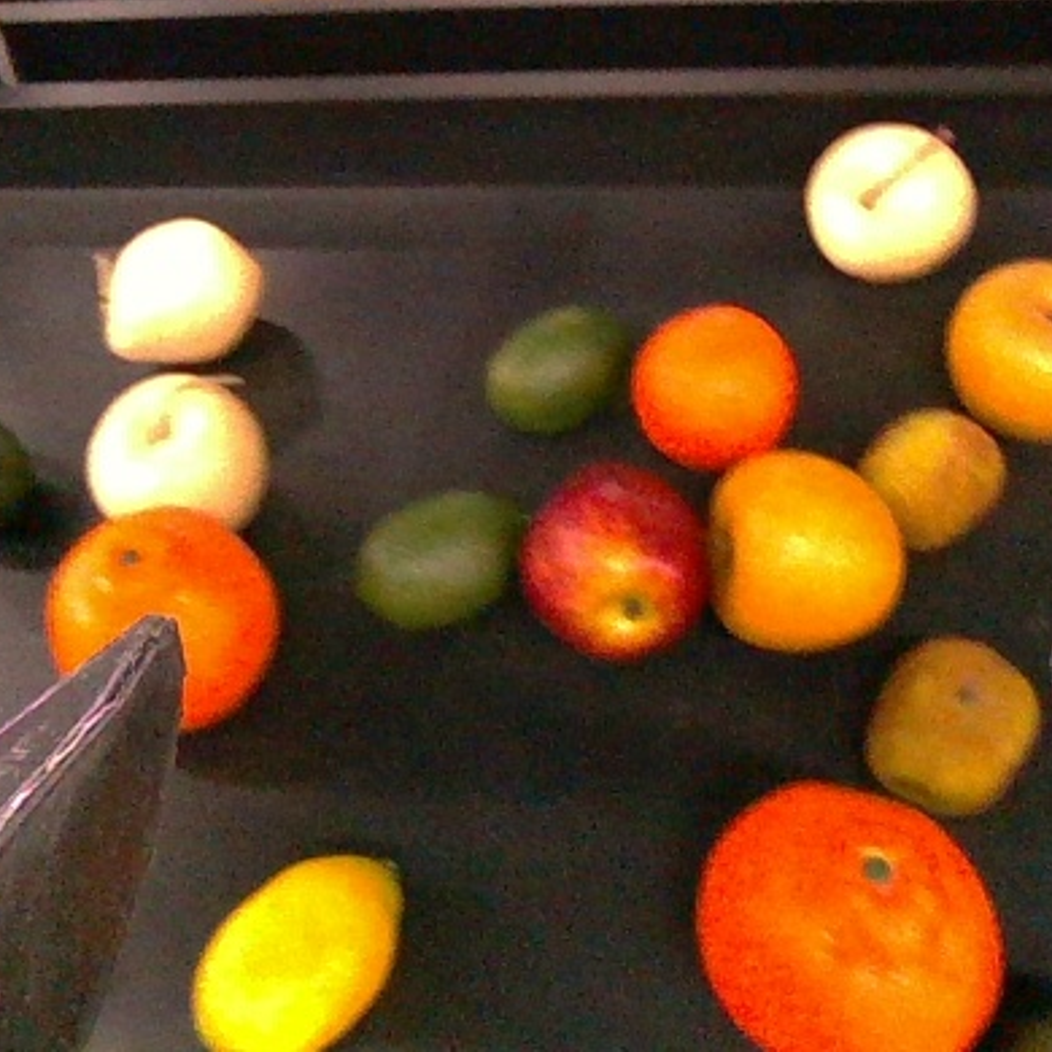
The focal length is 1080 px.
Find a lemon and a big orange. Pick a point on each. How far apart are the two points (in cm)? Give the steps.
Lemon: at (298, 950), depth ≈ 37.6 cm
Big orange: at (845, 926), depth ≈ 33.2 cm
Offset in the image plane ≈ 18.2 cm
Depth offset = 37.6 - 33.2 = 4.4 cm
Straight-line distance = √(offset in the image plane² + depth offset²) = √(18.2² + 4.4²) = 18.7 cm
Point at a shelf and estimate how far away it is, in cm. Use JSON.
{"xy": [521, 794], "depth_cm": 45.0}
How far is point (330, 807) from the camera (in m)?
0.455
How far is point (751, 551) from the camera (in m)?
0.443
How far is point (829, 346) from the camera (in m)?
0.595
